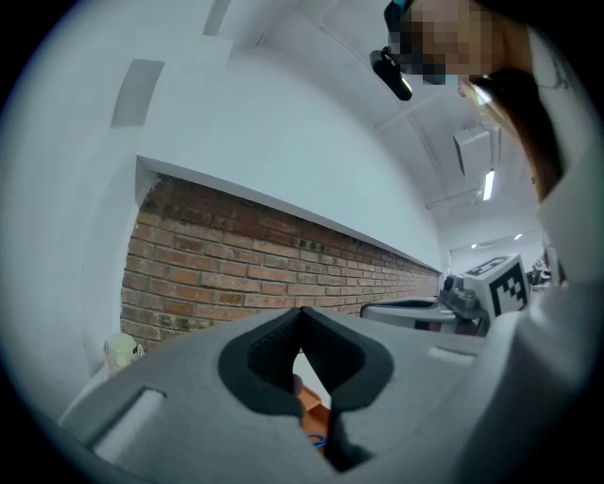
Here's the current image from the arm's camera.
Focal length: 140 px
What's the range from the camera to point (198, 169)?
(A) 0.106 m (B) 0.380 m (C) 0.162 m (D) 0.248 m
B
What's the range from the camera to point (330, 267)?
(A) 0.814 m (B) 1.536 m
A
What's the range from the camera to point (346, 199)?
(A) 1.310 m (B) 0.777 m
B
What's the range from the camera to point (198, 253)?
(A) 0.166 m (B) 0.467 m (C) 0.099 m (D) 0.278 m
B
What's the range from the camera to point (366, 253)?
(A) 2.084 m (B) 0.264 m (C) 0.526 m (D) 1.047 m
D
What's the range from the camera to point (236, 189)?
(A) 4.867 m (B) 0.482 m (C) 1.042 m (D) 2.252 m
B
